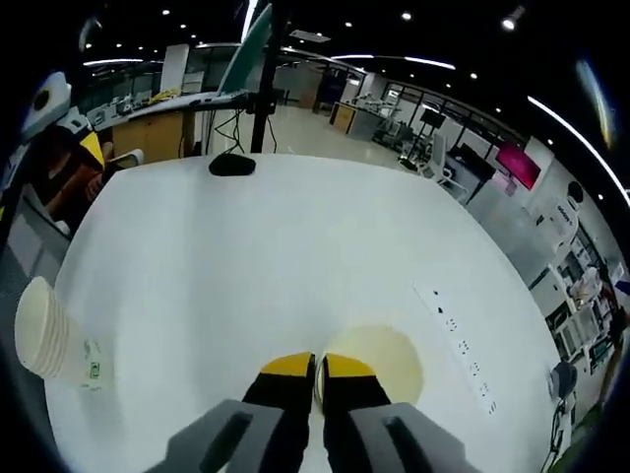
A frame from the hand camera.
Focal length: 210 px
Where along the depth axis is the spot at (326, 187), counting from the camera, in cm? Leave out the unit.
44.8
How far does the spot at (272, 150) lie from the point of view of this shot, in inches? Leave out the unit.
99.6
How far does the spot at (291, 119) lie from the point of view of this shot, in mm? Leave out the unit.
4275
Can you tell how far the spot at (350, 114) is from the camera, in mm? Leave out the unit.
3914
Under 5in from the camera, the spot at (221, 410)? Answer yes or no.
Yes
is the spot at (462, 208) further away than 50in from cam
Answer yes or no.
No
